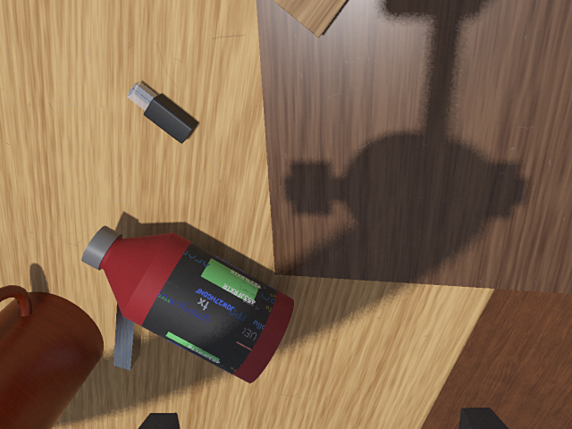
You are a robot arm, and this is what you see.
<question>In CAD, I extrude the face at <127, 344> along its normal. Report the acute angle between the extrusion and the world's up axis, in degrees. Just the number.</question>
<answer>1</answer>
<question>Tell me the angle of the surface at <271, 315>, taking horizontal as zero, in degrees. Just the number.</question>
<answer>69</answer>
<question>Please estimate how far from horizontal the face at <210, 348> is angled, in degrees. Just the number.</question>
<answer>1</answer>
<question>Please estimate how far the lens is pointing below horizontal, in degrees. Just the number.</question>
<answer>60</answer>
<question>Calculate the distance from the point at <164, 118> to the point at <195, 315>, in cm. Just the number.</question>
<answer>13.2</answer>
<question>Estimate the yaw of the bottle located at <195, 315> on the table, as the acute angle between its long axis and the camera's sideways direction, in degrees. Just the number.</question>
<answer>29</answer>
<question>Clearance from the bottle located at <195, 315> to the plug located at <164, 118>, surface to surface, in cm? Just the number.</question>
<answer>6.6</answer>
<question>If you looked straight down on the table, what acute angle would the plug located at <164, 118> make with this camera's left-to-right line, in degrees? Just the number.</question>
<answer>38</answer>
